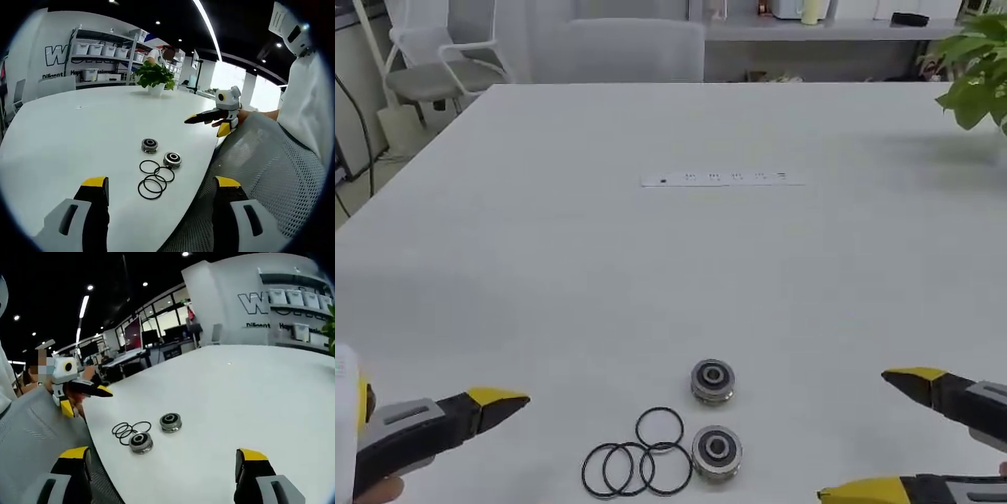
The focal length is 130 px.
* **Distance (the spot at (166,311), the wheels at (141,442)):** 404.1 cm
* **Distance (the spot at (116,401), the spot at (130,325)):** 67.0 cm
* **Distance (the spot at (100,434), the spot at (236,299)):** 261.5 cm
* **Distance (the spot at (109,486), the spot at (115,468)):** 3.5 cm
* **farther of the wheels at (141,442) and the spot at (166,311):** The spot at (166,311)
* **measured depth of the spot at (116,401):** 42.6 cm
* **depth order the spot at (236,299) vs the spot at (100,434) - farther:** The spot at (236,299)
